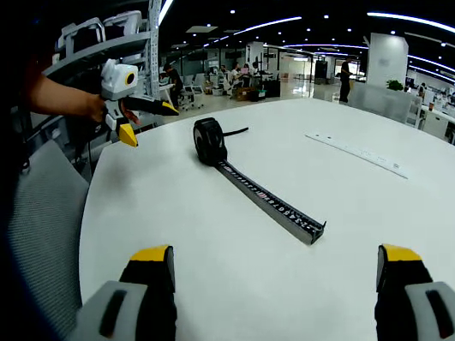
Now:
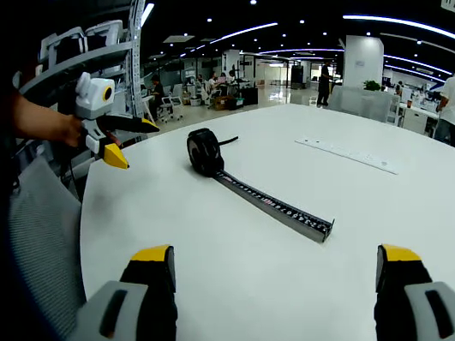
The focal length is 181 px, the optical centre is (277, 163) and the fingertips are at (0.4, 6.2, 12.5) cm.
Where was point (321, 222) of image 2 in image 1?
[312, 222]
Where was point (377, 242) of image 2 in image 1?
[377, 242]
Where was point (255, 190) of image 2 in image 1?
[252, 182]
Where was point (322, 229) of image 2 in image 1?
[312, 230]
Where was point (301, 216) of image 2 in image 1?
[293, 214]
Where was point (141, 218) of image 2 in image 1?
[145, 202]
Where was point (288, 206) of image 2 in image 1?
[281, 202]
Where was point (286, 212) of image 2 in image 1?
[278, 208]
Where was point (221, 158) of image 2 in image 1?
[225, 148]
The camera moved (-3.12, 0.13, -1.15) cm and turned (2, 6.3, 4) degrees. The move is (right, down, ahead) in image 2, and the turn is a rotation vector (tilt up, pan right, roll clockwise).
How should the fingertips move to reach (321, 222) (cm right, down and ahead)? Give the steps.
Same point in image 1: (312, 222)
Lens distortion: small
Corrected for the turn = (312, 222) rotated by (-2, -6.3, -4) degrees = (296, 226)
Disparity in x = 296 − 321 = -25 px
Pixels from centre = 296 − 277 = 19 px
Depth = (focal length × move right − pixels from centre × move ahead) / disparity = (181 × (-3.12) − 19 × (-1.15)) / (-25) = (-564.72 − (-21.85)) / (-25) = -542.87 / (-25) = 21.7 cm
Right of the camera ≈ 5.6 cm
Down from the camera ≈ 7.4 cm
From the fingertips = (right, down, depth) − fingertips = (5.6, 7.4, 21.7) − (0.4, 6.2, 12.5) = (5.2, 1.2, 9.2) cm
Would the fingertips close on that exact spot? no
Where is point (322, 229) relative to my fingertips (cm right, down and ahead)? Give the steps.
Same point in image 1: (312, 230)
Lens distortion: small
Corrected for the turn = (312, 230) rotated by (-2, -6.3, -4) degrees = (297, 234)
Disparity in x = 297 − 322 = -25 px
Pixels from centre = 297 − 277 = 20 px
Depth = (focal length × move right − pixels from centre × move ahead) / disparity = (181 × (-3.12) − 20 × (-1.15)) / (-25) = (-564.72 − (-23)) / (-25) = -541.72 / (-25) = 21.7 cm
Right of the camera ≈ 5.8 cm
Down from the camera ≈ 8.4 cm
From the fingertips = (right, down, depth) − fingertips = (5.8, 8.4, 21.7) − (0.4, 6.2, 12.5) = (5.4, 2.2, 9.2) cm
Would the fingertips close on that exact spot? no
